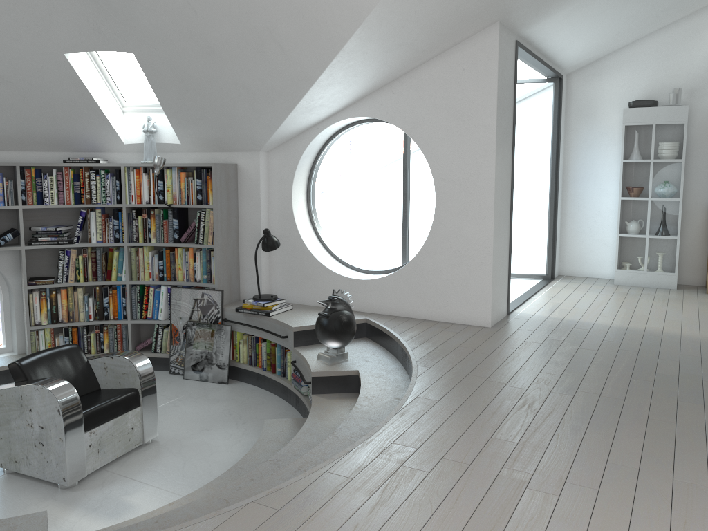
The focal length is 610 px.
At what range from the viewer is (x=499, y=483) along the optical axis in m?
2.53

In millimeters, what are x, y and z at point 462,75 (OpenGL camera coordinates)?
(879, 1392, -4977)

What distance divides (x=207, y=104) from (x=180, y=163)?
2.50 feet

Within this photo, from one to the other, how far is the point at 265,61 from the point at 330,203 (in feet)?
71.1

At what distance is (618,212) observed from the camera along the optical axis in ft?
22.8

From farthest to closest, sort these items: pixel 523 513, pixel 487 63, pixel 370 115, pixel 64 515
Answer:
pixel 370 115
pixel 487 63
pixel 64 515
pixel 523 513

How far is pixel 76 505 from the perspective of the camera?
3.65 m

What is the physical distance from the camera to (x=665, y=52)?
22.6 ft

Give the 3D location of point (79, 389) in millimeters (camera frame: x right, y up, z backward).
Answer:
(-1959, -1016, -4369)

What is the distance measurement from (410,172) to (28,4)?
38.6 meters

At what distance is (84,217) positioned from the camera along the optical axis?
5.93 metres

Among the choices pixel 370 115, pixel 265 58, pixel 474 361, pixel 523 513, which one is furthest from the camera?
pixel 370 115

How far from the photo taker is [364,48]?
434 centimetres

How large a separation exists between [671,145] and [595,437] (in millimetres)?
26839

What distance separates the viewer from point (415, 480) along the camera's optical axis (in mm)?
2555

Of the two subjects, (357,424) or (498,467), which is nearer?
(498,467)

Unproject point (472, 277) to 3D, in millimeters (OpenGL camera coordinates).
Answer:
(989, -254, -5114)

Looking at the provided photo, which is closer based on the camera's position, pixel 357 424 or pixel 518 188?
pixel 357 424

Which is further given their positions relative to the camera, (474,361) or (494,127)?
(494,127)

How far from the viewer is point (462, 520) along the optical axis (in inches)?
88.8

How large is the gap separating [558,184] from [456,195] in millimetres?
2698

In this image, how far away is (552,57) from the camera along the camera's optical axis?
6411mm

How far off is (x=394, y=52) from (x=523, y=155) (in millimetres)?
25203
